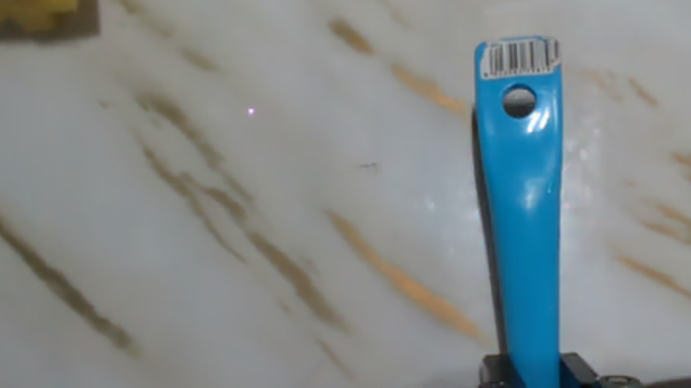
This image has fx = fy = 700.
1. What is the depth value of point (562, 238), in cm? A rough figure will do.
It's 24 cm away.
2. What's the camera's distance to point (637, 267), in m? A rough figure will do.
Around 0.23 m.
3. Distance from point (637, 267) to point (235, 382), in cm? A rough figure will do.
About 15 cm, straight-line.
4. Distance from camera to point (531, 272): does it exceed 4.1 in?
Yep.
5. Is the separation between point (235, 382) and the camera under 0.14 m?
Nope.
